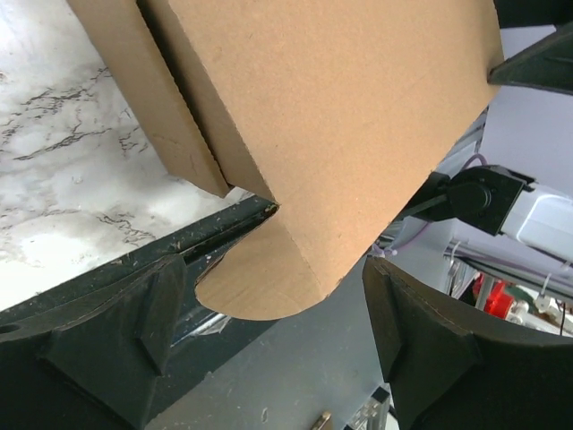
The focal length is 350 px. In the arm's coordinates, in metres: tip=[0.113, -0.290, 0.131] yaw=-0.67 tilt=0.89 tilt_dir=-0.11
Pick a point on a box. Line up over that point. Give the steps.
Box: at (327, 105)
Going straight down, the gripper lands at: (241, 246)
Error right in the image ≈ 0.051 m
Error up in the image ≈ 0.058 m
Image right, in the arm's axes = (cos(yaw), sin(yaw)) = (cos(-0.67), sin(-0.67)) = (0.784, -0.621)
Image up, in the arm's axes = (-sin(yaw), cos(yaw)) = (0.621, 0.784)
Move = error right · image right + error up · image up = 0.051 · (0.784, -0.621) + 0.058 · (0.621, 0.784) = (0.076, 0.014) m
New position = tip + move = (0.113, -0.290) + (0.076, 0.014) = (0.189, -0.276) m
Distance to move = √(0.076² + 0.014²) = 0.077 m
Lined up to begin with (within 0.02 m)? 0.077 ≥ 0.02, so no
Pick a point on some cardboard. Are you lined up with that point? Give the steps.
Cardboard: at (114, 24)
Going straight down, the gripper lands at: (241, 246)
Error right in the image ≈ -0.018 m
Error up in the image ≈ 0.093 m
Image right, in the arm's axes = (cos(yaw), sin(yaw)) = (cos(-0.67), sin(-0.67)) = (0.784, -0.621)
Image up, in the arm's axes = (-sin(yaw), cos(yaw)) = (0.621, 0.784)
Move = error right · image right + error up · image up = -0.018 · (0.784, -0.621) + 0.093 · (0.621, 0.784) = (0.044, 0.084) m
New position = tip + move = (0.113, -0.290) + (0.044, 0.084) = (0.157, -0.206) m
Distance to move = √(0.044² + 0.084²) = 0.095 m
Lined up (within 0.02 m)? 0.095 ≥ 0.02, so no
